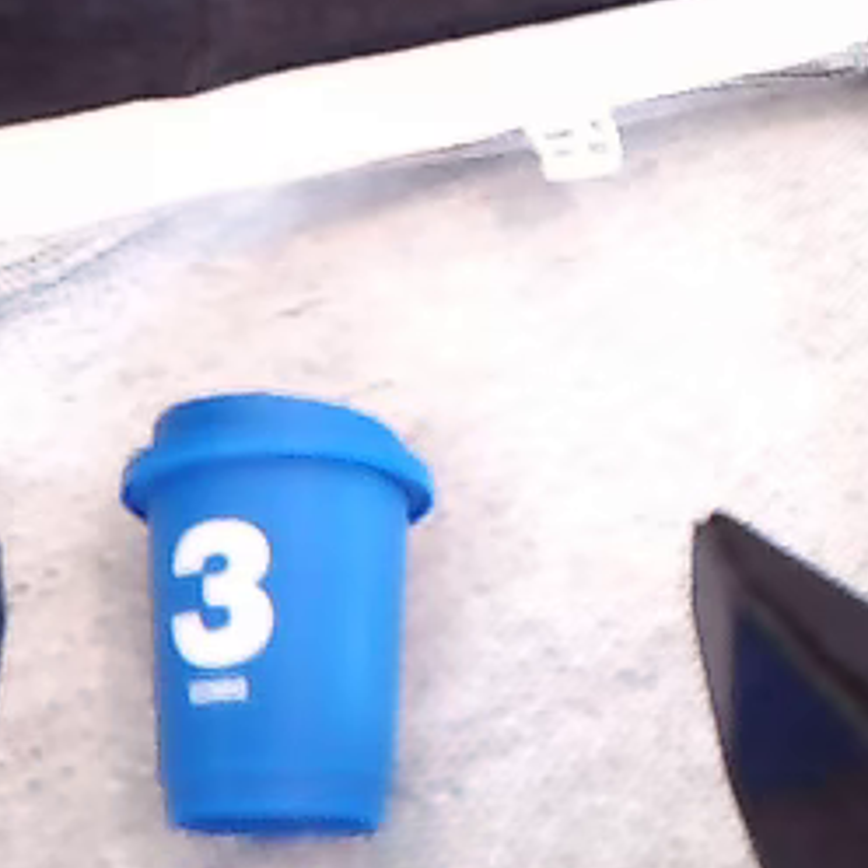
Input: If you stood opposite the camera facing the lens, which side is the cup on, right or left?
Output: right
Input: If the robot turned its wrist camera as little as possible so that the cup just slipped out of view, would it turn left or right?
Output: right
